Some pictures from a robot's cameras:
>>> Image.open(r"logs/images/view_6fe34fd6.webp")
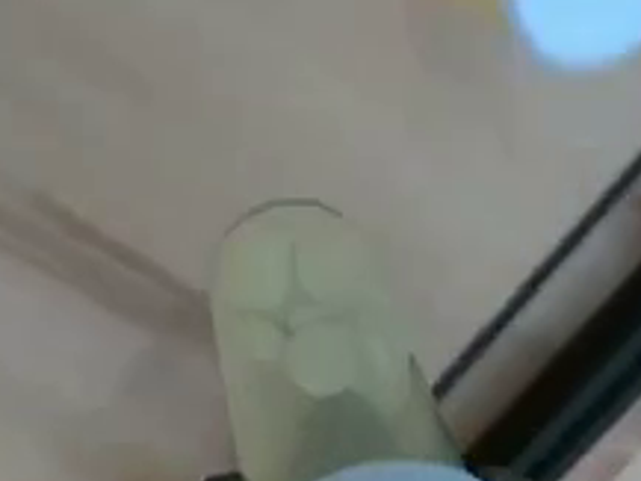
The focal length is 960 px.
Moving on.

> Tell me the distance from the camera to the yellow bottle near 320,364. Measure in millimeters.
Approx. 102 millimeters
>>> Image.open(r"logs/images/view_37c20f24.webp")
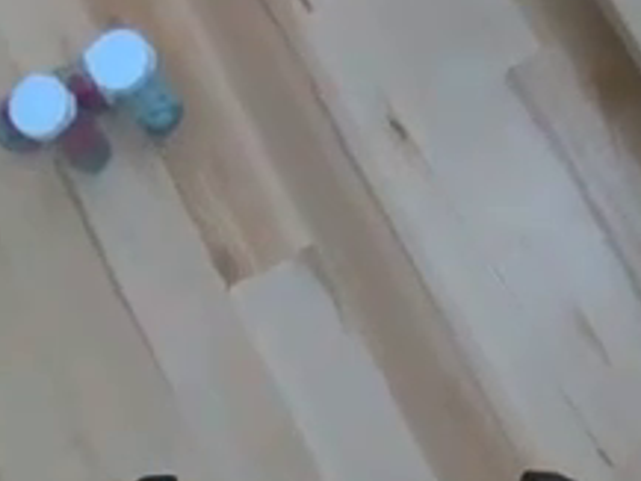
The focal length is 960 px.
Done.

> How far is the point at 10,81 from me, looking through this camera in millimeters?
Approx. 474 millimeters
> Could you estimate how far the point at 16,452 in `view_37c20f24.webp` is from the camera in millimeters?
Approx. 431 millimeters
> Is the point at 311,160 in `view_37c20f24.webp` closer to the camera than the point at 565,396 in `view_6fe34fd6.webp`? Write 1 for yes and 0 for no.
0
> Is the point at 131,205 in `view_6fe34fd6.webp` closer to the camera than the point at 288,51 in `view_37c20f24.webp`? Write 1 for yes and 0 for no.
1
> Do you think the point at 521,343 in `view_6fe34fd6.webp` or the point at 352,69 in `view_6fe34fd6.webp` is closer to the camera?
The point at 352,69 in `view_6fe34fd6.webp`
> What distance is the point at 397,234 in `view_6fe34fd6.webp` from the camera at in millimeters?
Approx. 229 millimeters
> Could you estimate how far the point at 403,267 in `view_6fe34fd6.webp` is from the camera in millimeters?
Approx. 233 millimeters
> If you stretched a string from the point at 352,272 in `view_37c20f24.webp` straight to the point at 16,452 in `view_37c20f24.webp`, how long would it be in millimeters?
Approx. 177 millimeters
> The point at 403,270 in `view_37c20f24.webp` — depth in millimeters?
Approx. 430 millimeters
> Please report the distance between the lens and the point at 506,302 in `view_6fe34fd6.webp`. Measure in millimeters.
Approx. 246 millimeters
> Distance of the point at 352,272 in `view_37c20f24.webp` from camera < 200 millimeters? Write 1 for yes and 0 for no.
0
